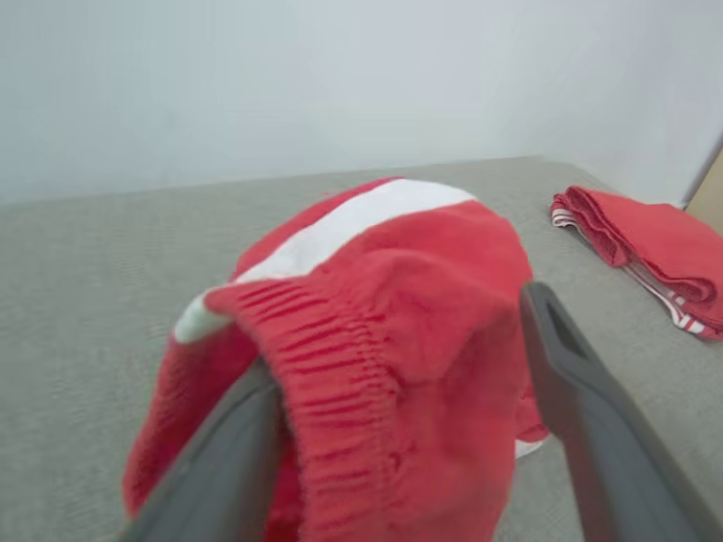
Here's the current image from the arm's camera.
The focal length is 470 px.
Q1. For this image, determine the depth of the surface at (599, 22). Give it in centimeters. Return JSON.
A1. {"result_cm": 68.7}

Q2. Compute the depth of the surface at (325, 306) in camera coordinates. Give it in centimeters. Return JSON.
A2. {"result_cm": 9.5}

Q3. Work out how far the surface at (624, 222) is from the camera's viewpoint. Give it in centimeters. Return JSON.
A3. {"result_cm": 39.5}

Q4. Of the two, the surface at (94, 506) and the surface at (678, 327), which one is farther back? Return JSON.
A4. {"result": "surface at (678, 327)"}

Q5. Give me the range from the camera to the surface at (34, 375). Give it in centimeters. Return JSON.
A5. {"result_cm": 21.7}

Q6. How far does the camera sit from the surface at (364, 39)? Give it in centimeters. Return JSON.
A6. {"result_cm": 54.9}

